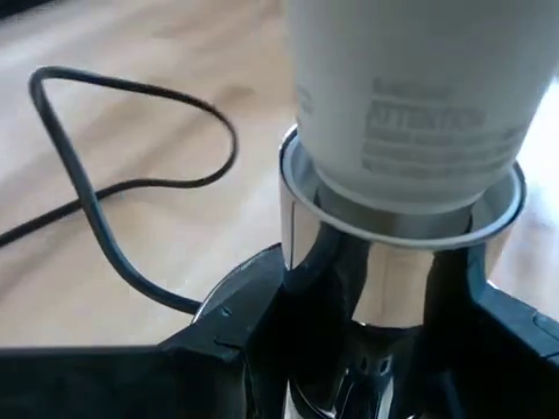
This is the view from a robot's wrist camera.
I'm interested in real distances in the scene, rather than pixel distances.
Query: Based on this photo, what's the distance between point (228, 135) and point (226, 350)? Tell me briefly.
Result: It's about 22.8 centimeters.
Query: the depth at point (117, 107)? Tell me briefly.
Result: The camera is 28.1 centimeters from point (117, 107).
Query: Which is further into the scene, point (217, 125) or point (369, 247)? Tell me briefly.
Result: Point (217, 125) is the farther one.
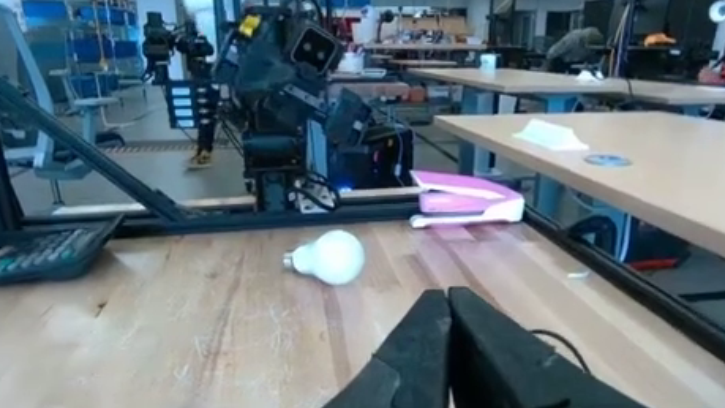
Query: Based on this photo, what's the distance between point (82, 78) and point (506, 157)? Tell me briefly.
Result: It's about 406.1 centimeters.
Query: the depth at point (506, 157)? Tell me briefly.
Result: The camera is 98.3 centimeters from point (506, 157).
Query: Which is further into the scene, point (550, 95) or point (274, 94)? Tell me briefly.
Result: Point (550, 95) is the farther one.
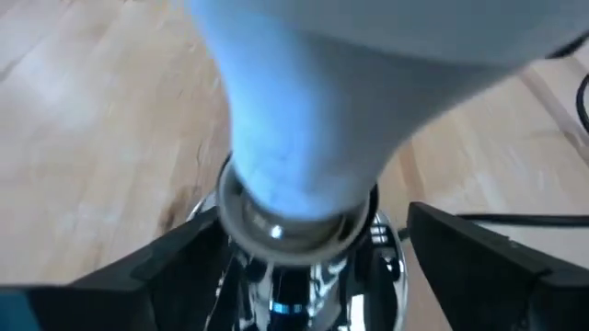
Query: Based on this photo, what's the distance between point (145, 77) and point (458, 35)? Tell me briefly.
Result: It's about 22.0 centimeters.
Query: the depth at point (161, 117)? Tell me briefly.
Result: The camera is 19.1 centimeters from point (161, 117).
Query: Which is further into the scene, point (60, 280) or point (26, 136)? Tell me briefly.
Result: Point (26, 136) is the farther one.
